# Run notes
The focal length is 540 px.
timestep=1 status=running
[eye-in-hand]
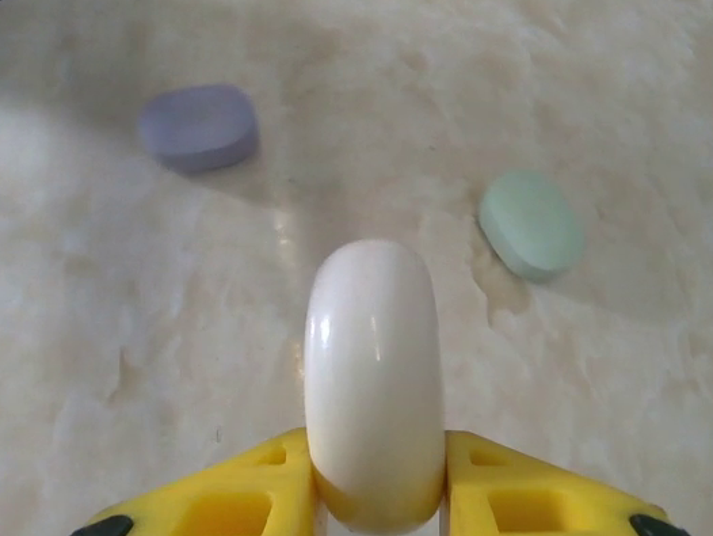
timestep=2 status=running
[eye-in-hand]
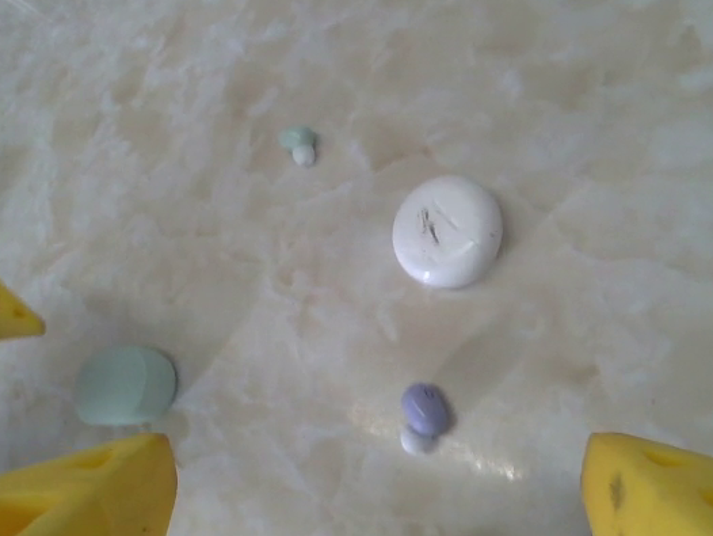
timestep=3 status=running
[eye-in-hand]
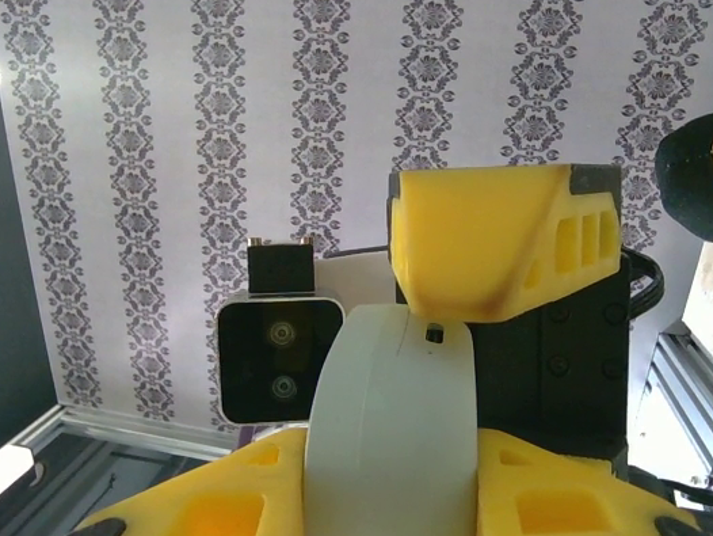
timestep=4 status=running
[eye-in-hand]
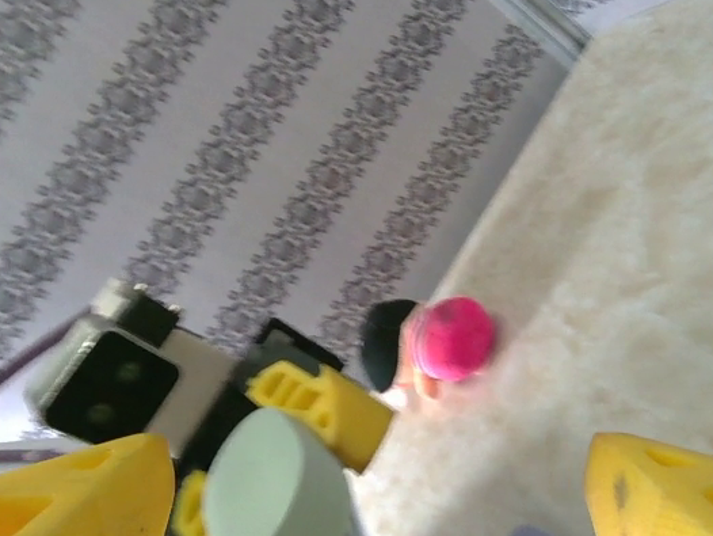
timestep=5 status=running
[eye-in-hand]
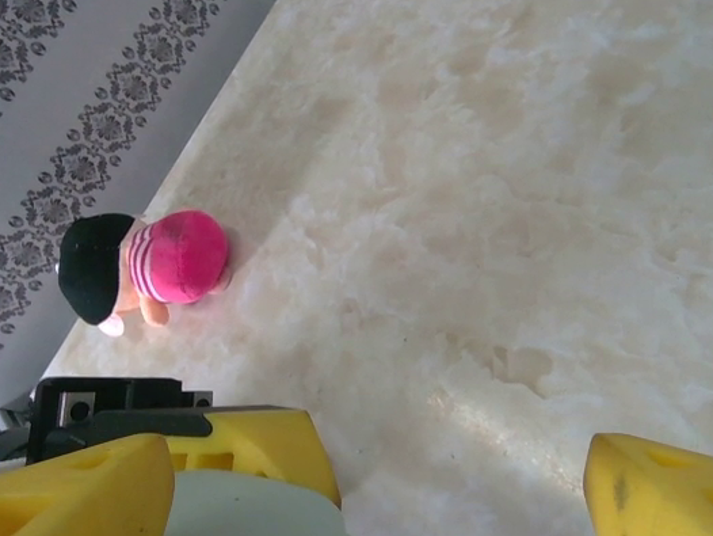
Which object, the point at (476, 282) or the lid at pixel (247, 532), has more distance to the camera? It's the point at (476, 282).
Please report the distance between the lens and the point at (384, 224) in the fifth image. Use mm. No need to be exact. That's 441 mm.
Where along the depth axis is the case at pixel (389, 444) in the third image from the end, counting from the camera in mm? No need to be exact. Maybe 81 mm.
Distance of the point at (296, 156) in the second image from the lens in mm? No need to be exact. It's 297 mm away.
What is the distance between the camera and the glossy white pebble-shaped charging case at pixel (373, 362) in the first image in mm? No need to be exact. It's roughly 73 mm from the lens.
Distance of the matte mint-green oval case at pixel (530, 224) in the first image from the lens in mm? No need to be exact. Close to 267 mm.
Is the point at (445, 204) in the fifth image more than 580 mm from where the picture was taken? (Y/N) N.
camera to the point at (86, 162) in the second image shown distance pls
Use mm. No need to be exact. It's about 420 mm away.
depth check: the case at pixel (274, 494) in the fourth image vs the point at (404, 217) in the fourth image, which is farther The point at (404, 217) in the fourth image.
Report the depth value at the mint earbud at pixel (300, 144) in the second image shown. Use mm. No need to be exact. Its depth is about 297 mm.
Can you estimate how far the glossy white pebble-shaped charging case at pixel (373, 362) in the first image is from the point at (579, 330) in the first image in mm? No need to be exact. That's roughly 234 mm.
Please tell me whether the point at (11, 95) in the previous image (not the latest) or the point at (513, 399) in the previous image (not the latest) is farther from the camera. My answer is the point at (11, 95) in the previous image (not the latest).
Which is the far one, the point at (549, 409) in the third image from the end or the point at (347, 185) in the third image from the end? I think the point at (347, 185) in the third image from the end.
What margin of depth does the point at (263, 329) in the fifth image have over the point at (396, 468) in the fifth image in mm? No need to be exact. 120 mm, approximately.
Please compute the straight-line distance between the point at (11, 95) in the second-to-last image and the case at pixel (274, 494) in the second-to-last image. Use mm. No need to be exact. Just about 691 mm.
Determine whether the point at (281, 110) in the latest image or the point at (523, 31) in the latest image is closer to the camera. The point at (523, 31) in the latest image.
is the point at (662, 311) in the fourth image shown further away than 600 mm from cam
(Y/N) N.
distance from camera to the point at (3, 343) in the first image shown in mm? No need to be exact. Around 255 mm.
